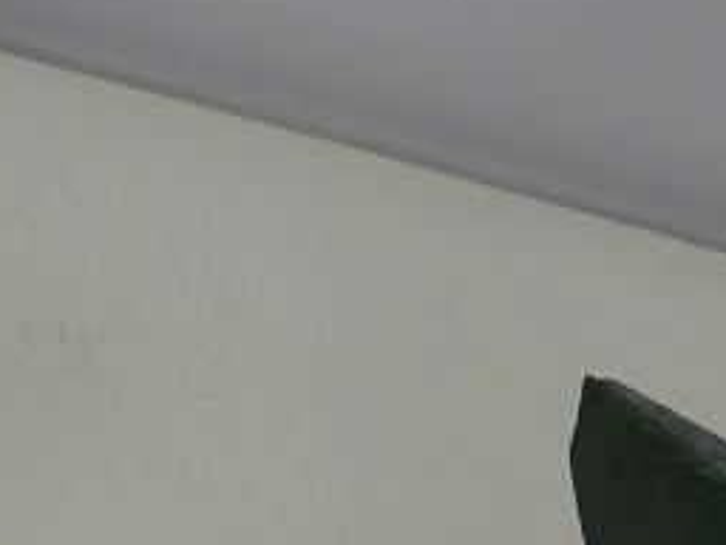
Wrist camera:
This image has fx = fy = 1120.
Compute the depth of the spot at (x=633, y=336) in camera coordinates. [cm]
71.8
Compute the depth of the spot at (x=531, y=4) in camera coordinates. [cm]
72.2
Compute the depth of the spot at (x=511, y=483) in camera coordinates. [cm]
58.5
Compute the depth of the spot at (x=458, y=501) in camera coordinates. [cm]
56.2
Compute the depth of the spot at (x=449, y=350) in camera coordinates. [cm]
64.2
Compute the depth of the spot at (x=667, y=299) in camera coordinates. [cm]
76.4
